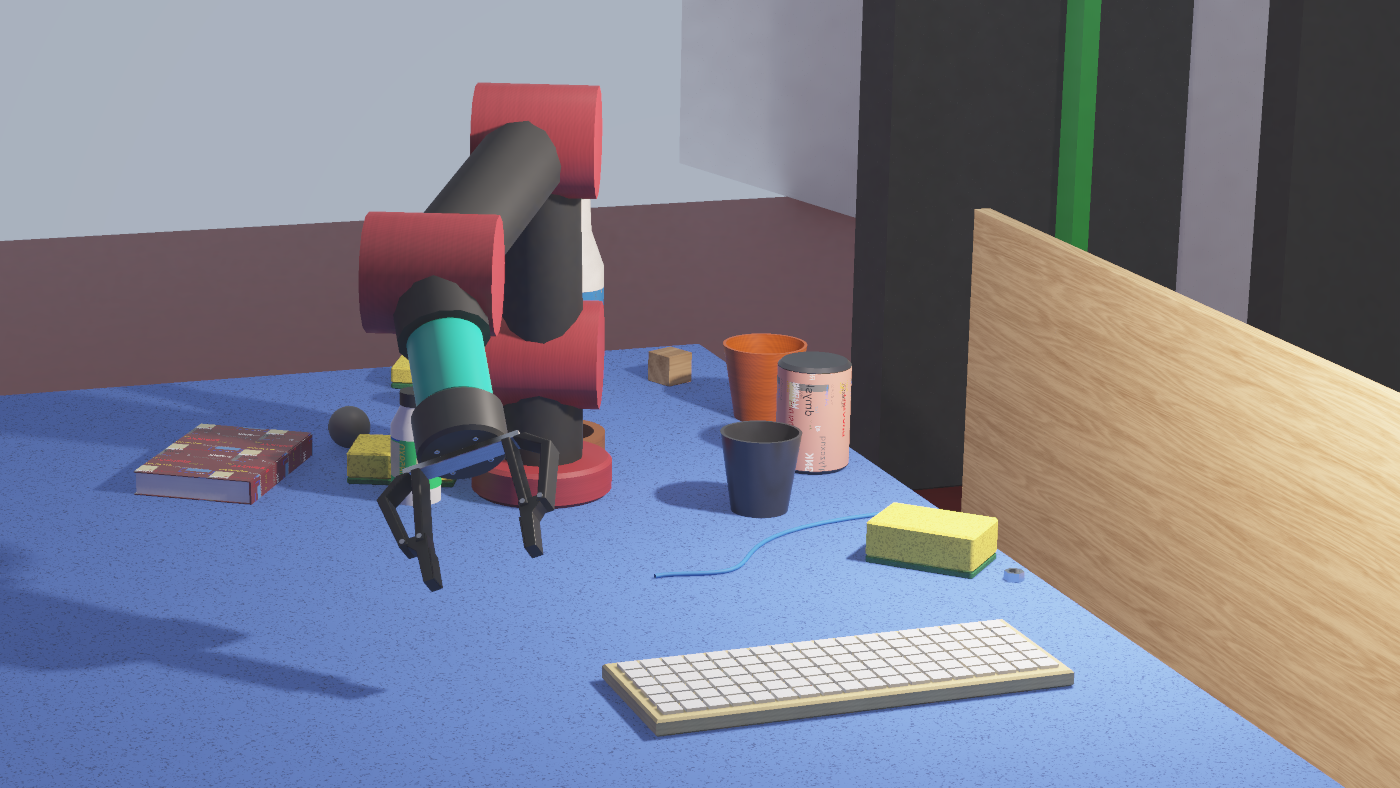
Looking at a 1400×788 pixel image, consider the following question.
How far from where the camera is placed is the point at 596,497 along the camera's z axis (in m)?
2.801

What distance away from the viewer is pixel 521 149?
2606mm

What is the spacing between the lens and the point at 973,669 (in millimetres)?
2338

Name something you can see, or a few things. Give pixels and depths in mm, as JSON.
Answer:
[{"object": "block", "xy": [669, 366], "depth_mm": 3209}, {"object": "keyboard", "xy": [833, 676], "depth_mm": 2317}]

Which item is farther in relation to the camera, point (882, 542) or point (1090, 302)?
point (1090, 302)

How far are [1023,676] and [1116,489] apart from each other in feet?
2.985

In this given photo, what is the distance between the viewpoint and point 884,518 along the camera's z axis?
264.3 centimetres

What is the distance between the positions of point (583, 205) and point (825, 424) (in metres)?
0.423

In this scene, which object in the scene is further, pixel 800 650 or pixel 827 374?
pixel 827 374

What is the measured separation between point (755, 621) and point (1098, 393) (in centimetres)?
86.9

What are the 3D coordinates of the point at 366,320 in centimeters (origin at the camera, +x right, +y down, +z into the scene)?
(-28.3, -6.2, 247.6)

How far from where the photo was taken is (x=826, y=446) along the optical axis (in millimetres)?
2895

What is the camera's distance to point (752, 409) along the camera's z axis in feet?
10.081

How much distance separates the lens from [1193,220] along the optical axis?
6.514 metres

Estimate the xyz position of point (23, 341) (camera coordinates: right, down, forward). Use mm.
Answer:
(-1439, -112, 6200)

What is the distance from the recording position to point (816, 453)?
113.95 inches

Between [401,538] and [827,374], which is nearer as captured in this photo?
[401,538]

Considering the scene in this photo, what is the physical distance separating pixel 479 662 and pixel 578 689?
0.330ft
